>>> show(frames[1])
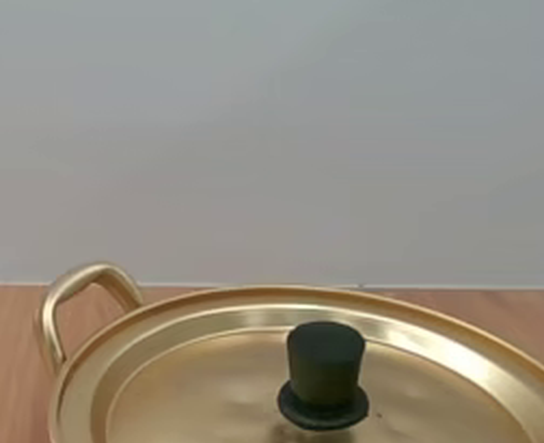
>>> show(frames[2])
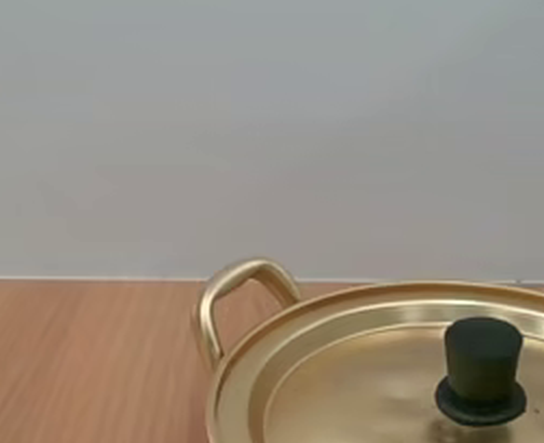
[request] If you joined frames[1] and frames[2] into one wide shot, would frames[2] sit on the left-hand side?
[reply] yes
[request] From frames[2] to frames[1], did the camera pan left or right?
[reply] right
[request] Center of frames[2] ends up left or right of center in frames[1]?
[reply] left
